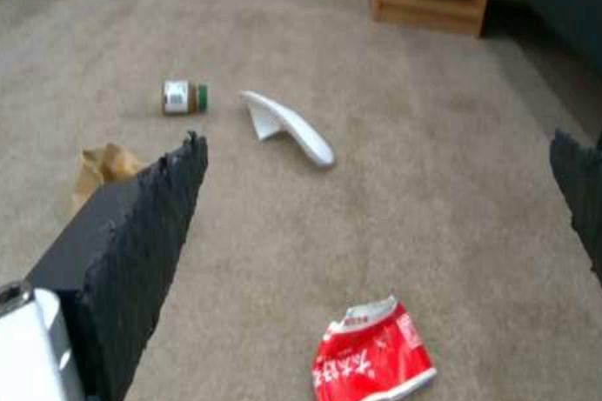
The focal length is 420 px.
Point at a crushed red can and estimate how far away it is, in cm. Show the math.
Position in the image: (371, 362)
Endpoints: (313, 380), (417, 334)
Size in the image = sqrt((417 - 313)^2 + (380 - 334)^2) = 114 px
Actual size: about 14.9 cm
Distance = focal length * actual size / size in the image = 420 * 14.9 / 114 = 54.9 cm
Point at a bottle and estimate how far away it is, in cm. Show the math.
Position in the image: (182, 96)
Endpoints: (162, 97), (207, 97)
Size in the image = 207 - 162 = 45 px
Actual size: about 9.2 cm
Distance = focal length * actual size / size in the image = 420 * 9.2 / 45 = 85.9 cm
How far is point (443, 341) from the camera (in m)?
0.606
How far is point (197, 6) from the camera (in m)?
1.406
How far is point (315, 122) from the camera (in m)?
0.989
